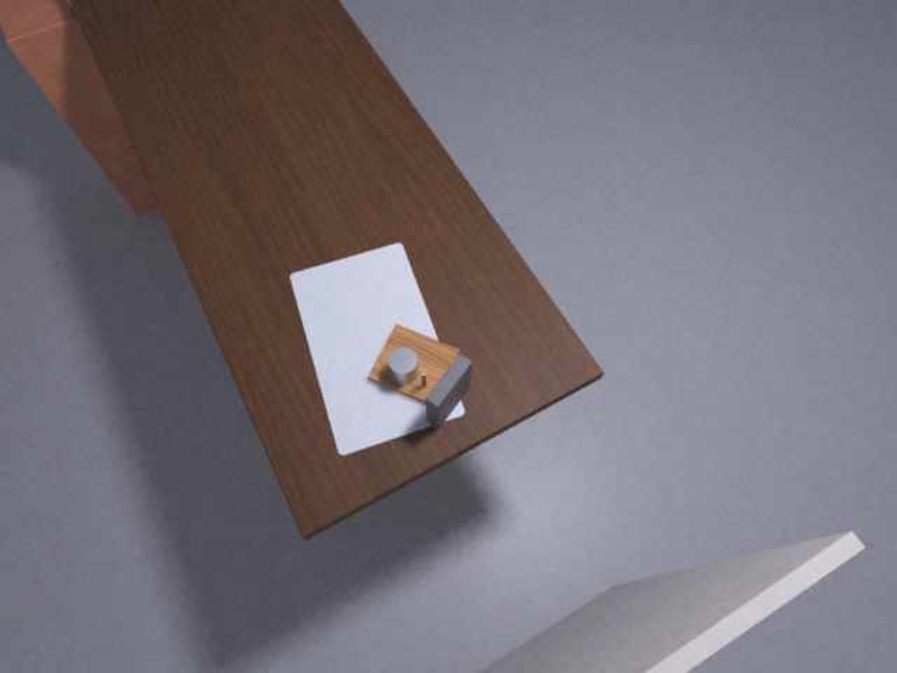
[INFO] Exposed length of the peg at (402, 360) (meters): 0.05 m
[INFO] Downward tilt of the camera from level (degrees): 65°
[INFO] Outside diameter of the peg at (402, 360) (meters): 0.05 m
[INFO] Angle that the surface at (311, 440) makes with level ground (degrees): 0°
